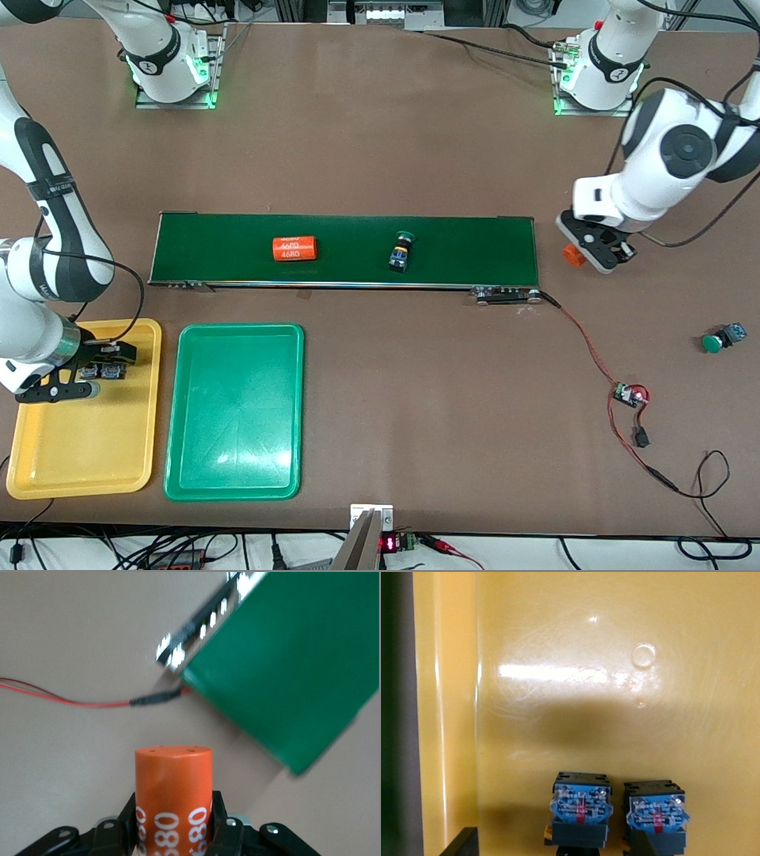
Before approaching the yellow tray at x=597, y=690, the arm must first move 25 millimeters right and 85 millimeters up.
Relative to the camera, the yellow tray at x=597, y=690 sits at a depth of 185 millimeters.
